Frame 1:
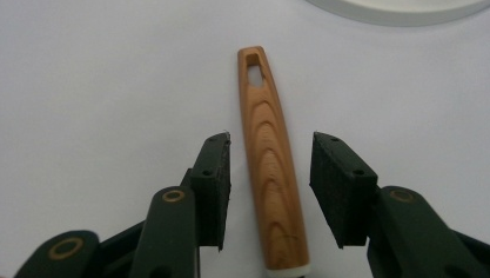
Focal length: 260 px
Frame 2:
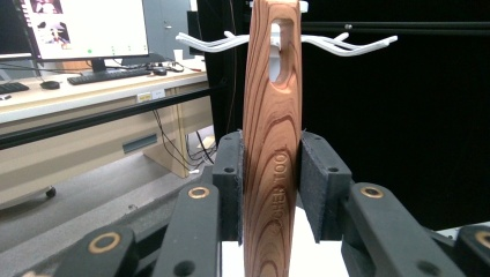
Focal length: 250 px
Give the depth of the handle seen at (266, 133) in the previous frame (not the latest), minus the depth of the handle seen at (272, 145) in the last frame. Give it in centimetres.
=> 4.2 centimetres
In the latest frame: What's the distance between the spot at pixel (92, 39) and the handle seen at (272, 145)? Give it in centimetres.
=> 168.3 centimetres
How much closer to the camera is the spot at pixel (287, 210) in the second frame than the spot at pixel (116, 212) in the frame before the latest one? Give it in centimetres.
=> 4.1 centimetres
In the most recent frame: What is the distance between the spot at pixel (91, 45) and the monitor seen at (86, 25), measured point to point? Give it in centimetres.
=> 10.3 centimetres
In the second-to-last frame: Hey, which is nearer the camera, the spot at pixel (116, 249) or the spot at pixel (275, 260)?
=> the spot at pixel (116, 249)
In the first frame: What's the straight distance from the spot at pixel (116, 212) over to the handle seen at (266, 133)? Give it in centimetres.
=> 9.5 centimetres
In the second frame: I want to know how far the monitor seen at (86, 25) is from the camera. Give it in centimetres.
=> 137.0 centimetres
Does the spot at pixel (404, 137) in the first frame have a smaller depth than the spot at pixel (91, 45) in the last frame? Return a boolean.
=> true
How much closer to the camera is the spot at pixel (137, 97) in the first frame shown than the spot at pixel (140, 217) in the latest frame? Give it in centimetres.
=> 128.2 centimetres
